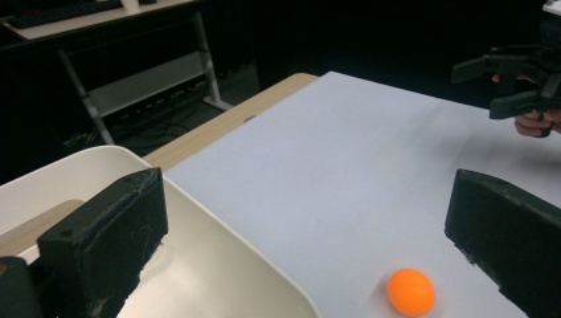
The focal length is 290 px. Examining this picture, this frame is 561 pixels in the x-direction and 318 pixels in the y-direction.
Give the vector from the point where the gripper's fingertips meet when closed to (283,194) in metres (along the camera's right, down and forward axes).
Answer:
(-0.005, 0.041, 0.289)

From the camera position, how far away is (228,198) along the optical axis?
406 mm

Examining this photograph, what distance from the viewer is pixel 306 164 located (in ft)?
1.47

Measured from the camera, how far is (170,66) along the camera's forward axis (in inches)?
72.26

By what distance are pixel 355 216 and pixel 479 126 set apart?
305mm

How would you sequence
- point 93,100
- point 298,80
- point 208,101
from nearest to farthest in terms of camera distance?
point 298,80, point 93,100, point 208,101

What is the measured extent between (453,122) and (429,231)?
259 mm

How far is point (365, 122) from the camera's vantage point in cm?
52.7

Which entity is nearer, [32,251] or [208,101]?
[32,251]

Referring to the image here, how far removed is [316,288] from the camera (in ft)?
0.97

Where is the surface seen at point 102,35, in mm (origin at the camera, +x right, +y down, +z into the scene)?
(-622, -433, 995)

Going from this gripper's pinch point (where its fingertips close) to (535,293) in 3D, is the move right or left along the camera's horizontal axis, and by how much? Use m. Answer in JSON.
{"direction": "right", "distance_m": 0.048}

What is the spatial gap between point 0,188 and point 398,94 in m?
0.62

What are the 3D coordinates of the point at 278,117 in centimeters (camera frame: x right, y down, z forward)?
(-0.4, -8.2, 56.5)

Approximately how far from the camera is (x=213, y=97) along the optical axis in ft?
6.71

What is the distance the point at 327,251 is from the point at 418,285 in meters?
0.10

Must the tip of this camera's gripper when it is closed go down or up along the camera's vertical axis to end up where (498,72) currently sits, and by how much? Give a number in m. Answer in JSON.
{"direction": "up", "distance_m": 0.119}

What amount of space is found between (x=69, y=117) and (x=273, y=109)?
1424 mm

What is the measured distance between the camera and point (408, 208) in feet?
1.19

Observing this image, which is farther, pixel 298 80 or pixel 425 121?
pixel 298 80

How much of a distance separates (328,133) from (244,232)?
9.52 inches

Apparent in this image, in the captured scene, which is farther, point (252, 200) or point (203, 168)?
point (203, 168)

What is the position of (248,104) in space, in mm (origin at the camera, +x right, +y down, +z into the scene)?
(-73, -124, 644)

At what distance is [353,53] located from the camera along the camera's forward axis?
100.4 cm

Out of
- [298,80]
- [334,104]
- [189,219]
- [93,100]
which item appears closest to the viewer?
[189,219]

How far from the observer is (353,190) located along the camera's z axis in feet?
1.30

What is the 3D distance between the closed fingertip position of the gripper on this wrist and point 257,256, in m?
0.07
